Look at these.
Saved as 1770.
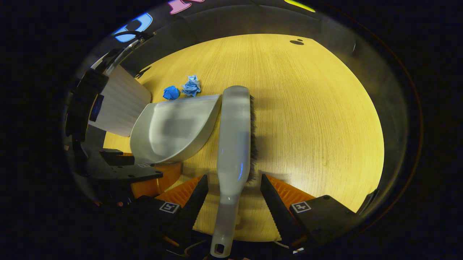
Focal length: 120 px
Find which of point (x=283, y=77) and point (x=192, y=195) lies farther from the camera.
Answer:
Point (x=283, y=77) is further.
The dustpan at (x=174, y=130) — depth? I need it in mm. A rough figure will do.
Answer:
I'd estimate 194 mm.
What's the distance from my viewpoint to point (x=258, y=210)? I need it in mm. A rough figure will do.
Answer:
The camera is 125 mm from point (x=258, y=210).
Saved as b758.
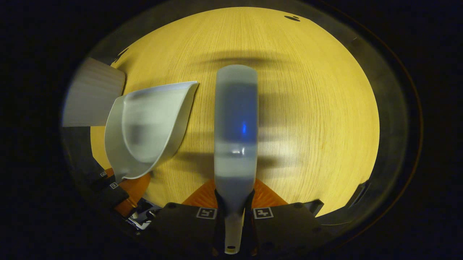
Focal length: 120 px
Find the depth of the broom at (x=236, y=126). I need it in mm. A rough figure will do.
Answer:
The depth is 86 mm.
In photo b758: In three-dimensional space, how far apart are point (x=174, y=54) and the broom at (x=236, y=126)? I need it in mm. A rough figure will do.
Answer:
I get 207 mm.
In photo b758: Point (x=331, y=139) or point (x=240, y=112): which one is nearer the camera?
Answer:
That would be point (x=240, y=112).
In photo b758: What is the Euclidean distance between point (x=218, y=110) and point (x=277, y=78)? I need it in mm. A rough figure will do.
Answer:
Roughly 101 mm.
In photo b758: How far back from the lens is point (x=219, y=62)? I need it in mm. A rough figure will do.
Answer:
Somewhere near 139 mm.
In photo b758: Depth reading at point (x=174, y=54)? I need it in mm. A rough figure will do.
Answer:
Maybe 147 mm.
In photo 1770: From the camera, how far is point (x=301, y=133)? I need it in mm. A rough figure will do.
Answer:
Maybe 148 mm.
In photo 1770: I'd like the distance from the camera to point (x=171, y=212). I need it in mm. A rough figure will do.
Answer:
The camera is 54 mm from point (x=171, y=212).
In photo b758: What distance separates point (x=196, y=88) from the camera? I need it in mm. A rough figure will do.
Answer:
About 145 mm.
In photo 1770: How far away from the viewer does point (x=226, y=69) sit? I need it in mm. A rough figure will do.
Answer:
The depth is 231 mm.
